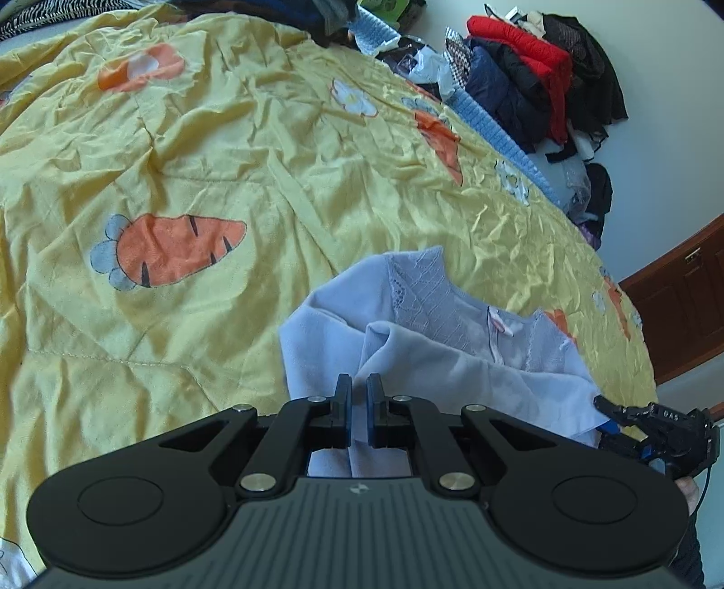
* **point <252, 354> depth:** 0.172 metres
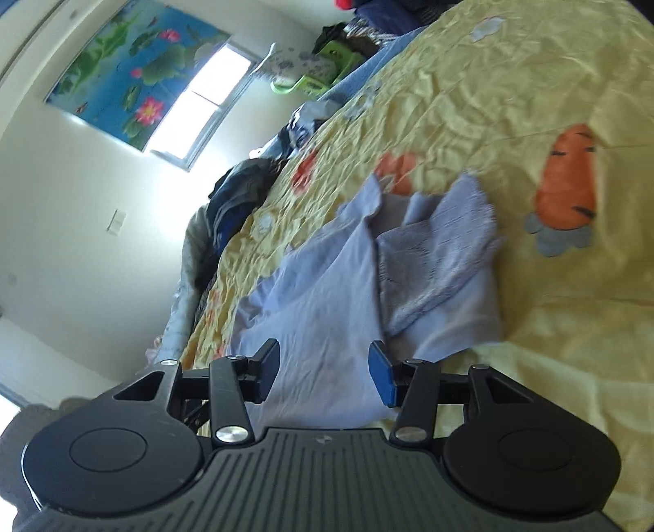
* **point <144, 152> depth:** 1.828 metres
